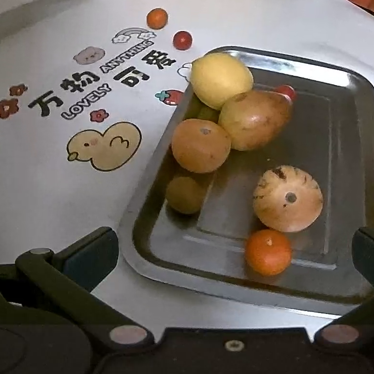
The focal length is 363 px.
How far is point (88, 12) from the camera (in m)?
0.48
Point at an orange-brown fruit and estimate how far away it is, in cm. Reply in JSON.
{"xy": [200, 145], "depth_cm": 28.9}
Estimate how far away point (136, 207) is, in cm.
26.5
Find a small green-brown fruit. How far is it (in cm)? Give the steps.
Pixel: (186, 195)
Edge pixels: (167, 188), (203, 201)
Apparent span = sqrt((203 - 167)^2 + (201 - 188)^2) = 38 px
True span ≈ 3.0 cm
Distance from the camera = focal length * true span / apparent span = 363 * 3.0 / 38 = 28.7 cm
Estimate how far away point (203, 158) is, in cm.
28.9
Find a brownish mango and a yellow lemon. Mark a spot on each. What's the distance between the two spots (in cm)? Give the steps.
Brownish mango: pixel (255, 120), depth ≈ 30.8 cm
Yellow lemon: pixel (221, 80), depth ≈ 33.8 cm
Gap in the image plane ≈ 5.0 cm
Depth gap = 33.8 - 30.8 = 3.0 cm
Distance = sqrt(gap in the image plane^2 + depth gap^2) = sqrt(5.0^2 + 3.0^2) = 5.8 cm
